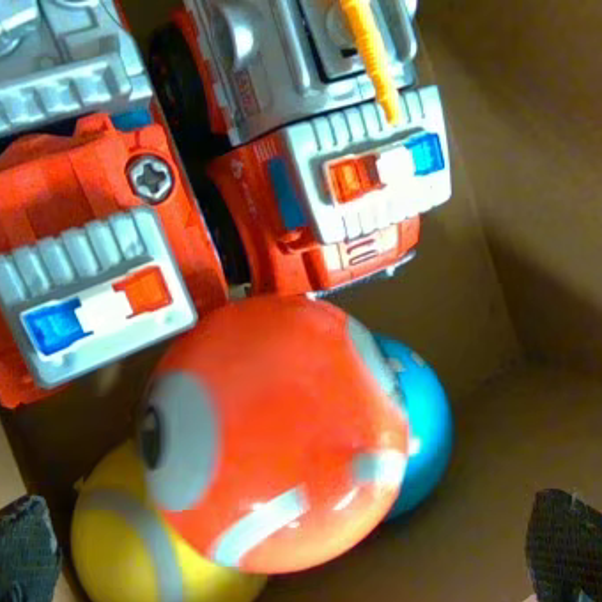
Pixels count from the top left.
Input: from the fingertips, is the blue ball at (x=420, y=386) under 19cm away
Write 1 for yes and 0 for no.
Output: 1
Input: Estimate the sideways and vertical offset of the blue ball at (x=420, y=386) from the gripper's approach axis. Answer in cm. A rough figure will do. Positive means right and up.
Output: [4, -2]
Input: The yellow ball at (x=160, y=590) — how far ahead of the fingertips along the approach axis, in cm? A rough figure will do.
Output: 3
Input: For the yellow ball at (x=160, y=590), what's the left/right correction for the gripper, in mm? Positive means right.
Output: -35
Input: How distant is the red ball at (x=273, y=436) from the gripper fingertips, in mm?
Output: 19
